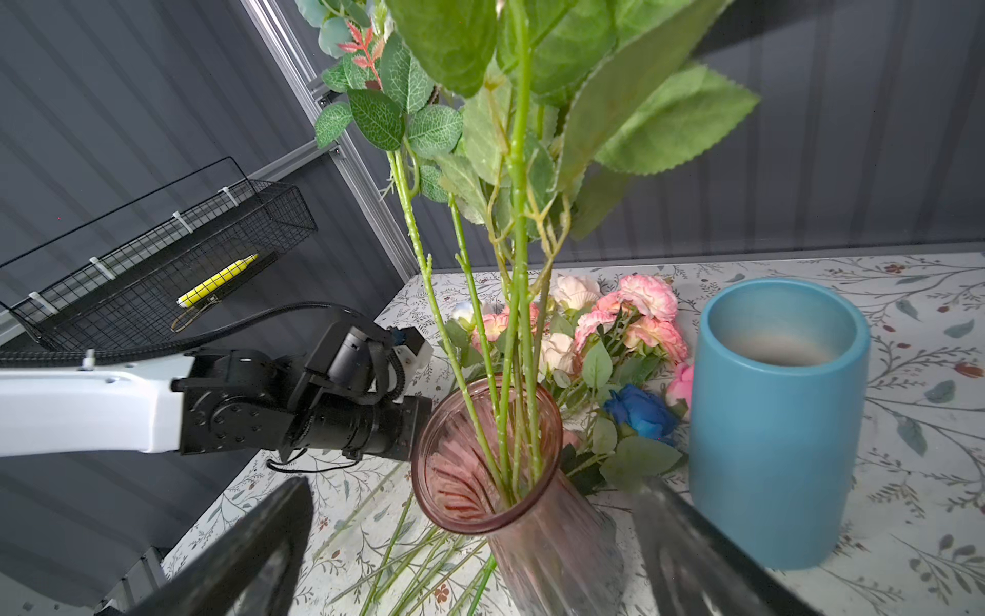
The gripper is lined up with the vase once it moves 0.06m to the right and 0.16m down.
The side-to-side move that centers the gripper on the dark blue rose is 0.16m to the right.
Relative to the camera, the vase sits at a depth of 0.24m.
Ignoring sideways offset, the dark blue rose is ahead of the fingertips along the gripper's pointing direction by 0.21m.
